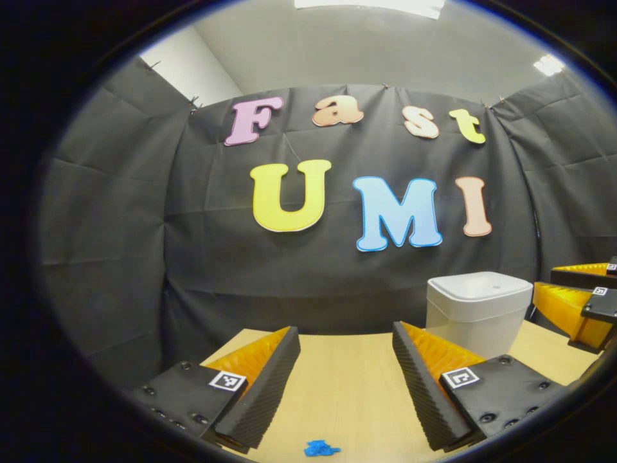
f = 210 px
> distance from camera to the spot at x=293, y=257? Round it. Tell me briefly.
33 in or so.
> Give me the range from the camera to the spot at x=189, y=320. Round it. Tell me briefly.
36 in from the camera.
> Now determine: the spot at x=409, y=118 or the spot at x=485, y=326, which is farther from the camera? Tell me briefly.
It's the spot at x=409, y=118.
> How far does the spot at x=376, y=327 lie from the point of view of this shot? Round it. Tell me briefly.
Close to 30 in.
